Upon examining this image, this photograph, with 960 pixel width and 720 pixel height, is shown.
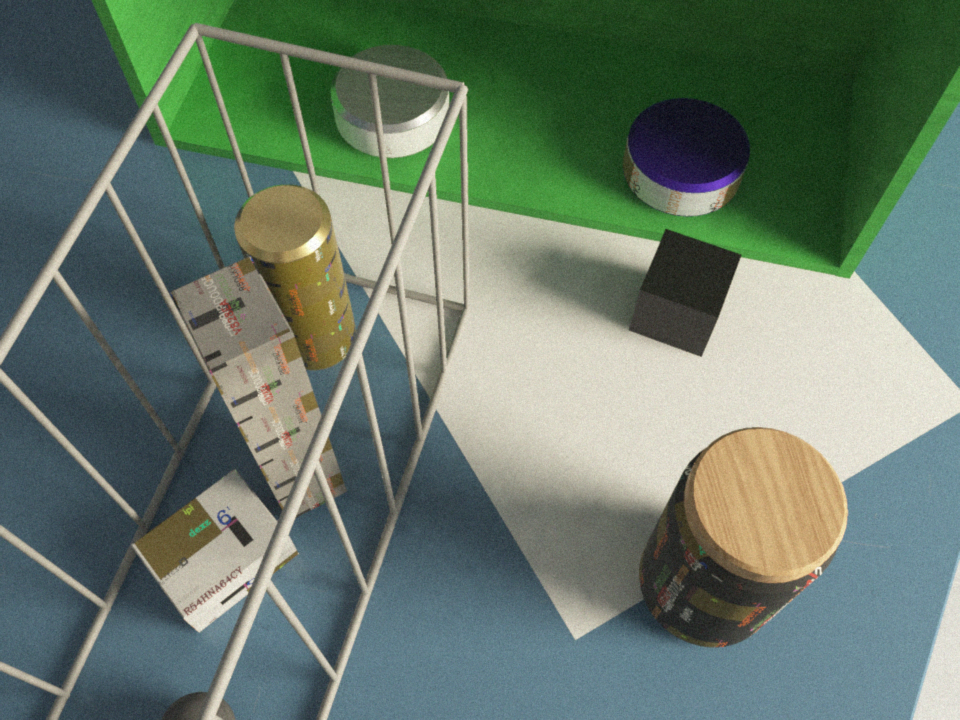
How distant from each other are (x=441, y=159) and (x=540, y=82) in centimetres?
10.6

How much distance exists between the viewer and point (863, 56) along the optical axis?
724 mm

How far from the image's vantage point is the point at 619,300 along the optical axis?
26.12 inches

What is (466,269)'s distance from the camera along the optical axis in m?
0.610

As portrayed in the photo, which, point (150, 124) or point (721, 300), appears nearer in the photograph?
point (721, 300)

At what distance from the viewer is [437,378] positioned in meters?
0.635

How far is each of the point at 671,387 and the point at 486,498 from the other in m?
0.143

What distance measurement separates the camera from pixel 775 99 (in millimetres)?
736

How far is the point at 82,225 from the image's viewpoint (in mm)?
433

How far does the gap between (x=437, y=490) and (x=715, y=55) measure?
41.3cm

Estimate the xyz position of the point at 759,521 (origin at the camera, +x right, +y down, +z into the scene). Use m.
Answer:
(0.127, 0.073, 0.440)

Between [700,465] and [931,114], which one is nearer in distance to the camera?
[700,465]

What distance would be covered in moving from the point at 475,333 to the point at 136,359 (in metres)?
0.225

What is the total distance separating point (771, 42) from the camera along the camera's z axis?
0.732m

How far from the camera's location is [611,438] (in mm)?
615

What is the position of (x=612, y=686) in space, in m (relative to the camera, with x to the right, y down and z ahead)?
(0.074, 0.183, 0.544)

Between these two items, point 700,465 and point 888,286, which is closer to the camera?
point 700,465
